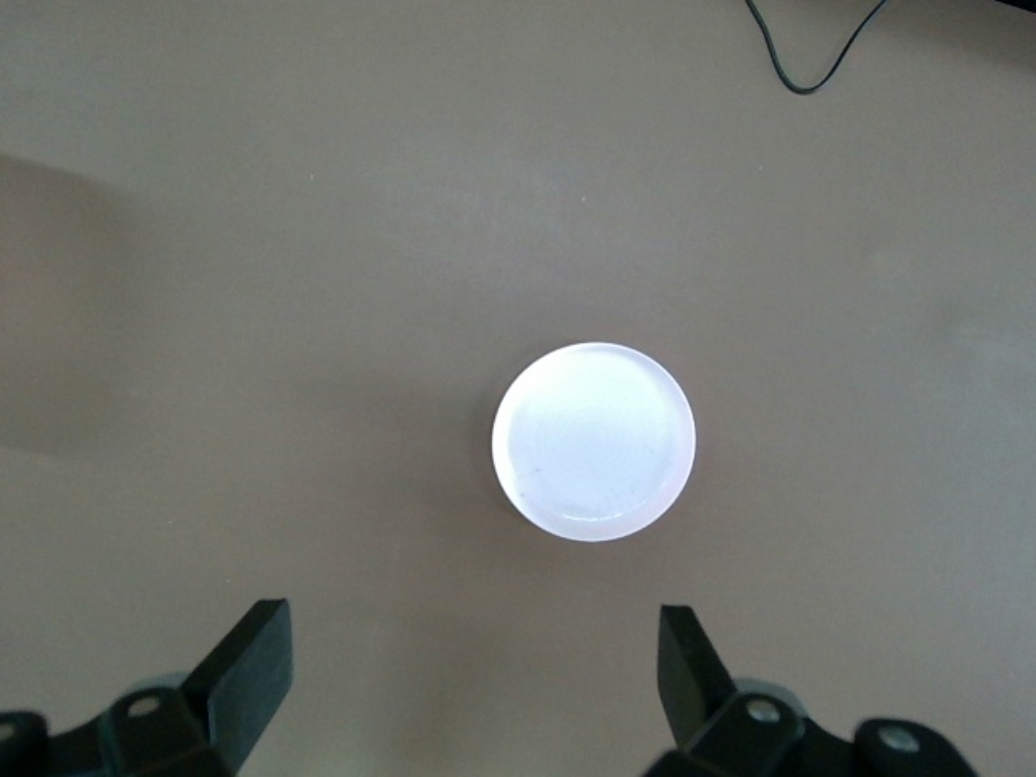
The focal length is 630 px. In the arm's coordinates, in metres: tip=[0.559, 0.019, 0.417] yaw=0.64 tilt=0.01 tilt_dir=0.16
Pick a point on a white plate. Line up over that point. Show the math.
White plate: pixel (593, 442)
Going straight down, the gripper lands at: (503, 403)
Error right in the image ≈ 0.083 m
Error up in the image ≈ -0.038 m
Image right, in the arm's axes = (cos(yaw), sin(yaw)) = (cos(0.64), sin(0.64)) = (0.802, 0.597)
Image up, in the arm's axes = (-sin(yaw), cos(yaw)) = (-0.597, 0.802)
Move = error right · image right + error up · image up = 0.083 · (0.802, 0.597) + (-0.038) · (-0.597, 0.802) = (0.089, 0.019) m
Target = tip + move = (0.559, 0.019) + (0.089, 0.019) = (0.648, 0.038) m
Length of the move = √(0.089² + 0.019²) = 0.091 m
Lined up before moving (within 0.02 m)? 0.091 ≥ 0.02, so no
